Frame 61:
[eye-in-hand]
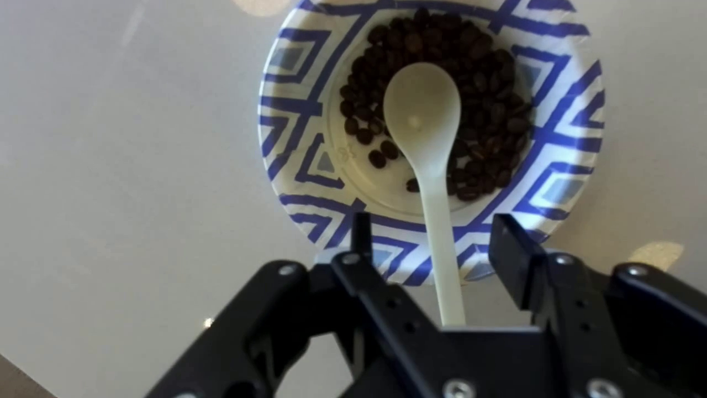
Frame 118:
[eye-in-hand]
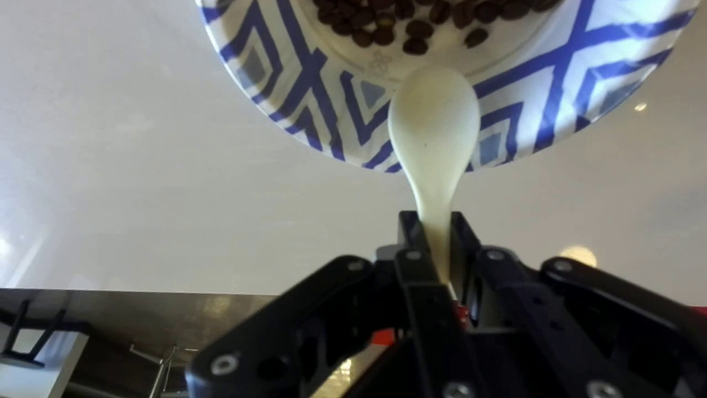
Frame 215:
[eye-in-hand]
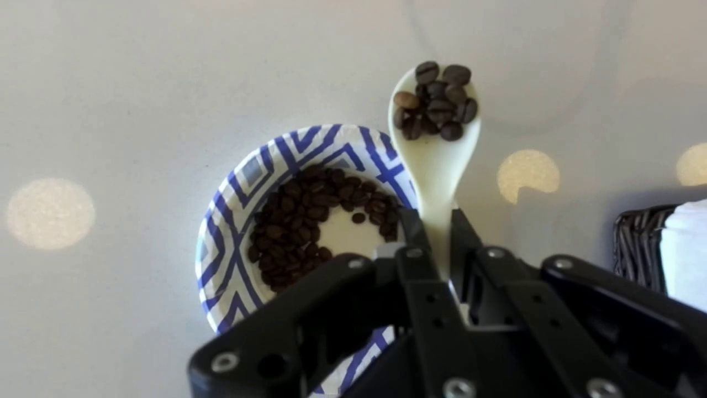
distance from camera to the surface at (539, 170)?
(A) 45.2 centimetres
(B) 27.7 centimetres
B
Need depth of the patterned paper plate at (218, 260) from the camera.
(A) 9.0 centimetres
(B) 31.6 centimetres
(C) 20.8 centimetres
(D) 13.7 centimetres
C
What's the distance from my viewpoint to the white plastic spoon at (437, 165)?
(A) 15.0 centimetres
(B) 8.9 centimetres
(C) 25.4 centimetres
A
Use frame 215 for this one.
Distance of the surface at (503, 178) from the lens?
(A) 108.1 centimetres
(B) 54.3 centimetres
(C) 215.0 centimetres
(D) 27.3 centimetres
D
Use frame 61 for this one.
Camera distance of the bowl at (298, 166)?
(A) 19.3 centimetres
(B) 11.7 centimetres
A
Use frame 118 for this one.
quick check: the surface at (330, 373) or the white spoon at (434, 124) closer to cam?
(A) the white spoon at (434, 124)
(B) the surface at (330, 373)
B
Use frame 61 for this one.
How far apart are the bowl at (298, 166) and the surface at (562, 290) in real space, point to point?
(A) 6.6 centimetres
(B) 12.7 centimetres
B
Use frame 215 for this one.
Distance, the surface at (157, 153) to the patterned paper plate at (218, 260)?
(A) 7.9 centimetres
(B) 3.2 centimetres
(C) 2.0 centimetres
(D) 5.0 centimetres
A
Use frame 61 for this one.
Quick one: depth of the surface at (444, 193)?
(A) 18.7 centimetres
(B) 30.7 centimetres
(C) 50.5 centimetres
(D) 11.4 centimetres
A
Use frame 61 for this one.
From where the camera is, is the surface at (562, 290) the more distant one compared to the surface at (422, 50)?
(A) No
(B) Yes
A
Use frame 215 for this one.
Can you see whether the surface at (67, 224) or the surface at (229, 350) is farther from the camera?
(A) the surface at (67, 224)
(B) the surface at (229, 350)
A
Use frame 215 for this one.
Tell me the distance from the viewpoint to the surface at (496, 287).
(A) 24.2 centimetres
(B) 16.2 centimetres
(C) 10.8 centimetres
C
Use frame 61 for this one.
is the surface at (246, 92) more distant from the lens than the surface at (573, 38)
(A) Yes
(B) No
A
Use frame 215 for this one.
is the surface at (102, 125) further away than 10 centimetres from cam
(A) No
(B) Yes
B
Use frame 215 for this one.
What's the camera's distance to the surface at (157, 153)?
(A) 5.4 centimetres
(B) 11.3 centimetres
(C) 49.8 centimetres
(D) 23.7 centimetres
D
